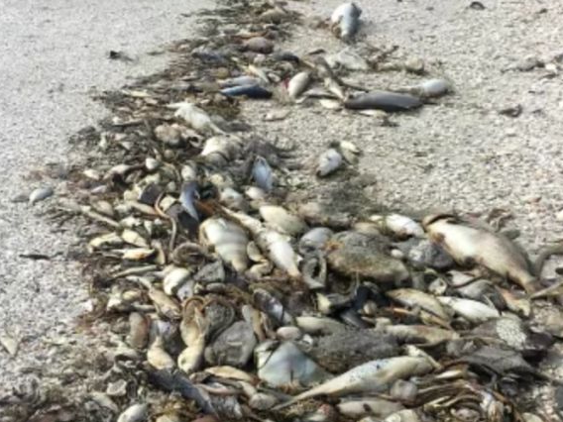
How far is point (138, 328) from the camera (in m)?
2.881
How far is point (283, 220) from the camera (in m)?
3.576
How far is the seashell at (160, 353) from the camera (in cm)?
274.2
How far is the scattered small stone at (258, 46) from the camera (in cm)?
598.8
